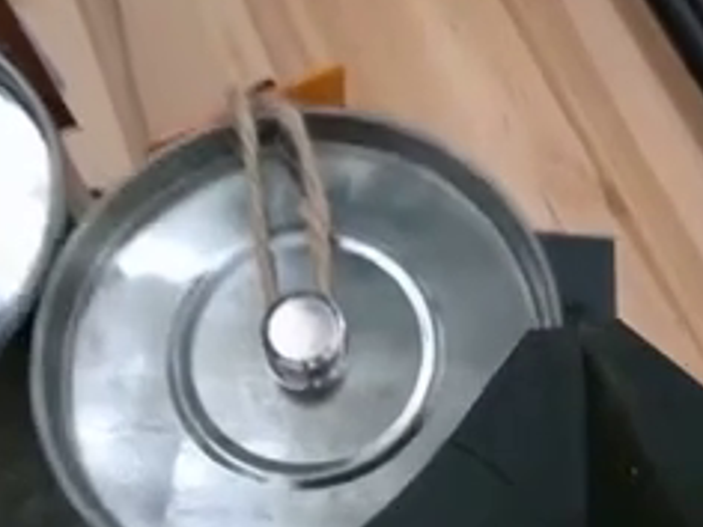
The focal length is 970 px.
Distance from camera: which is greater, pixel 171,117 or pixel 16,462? Pixel 171,117.
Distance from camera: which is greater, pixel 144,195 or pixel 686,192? Pixel 686,192.
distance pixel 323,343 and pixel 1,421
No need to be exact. About 2 in.
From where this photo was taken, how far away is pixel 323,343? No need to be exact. About 6 in.
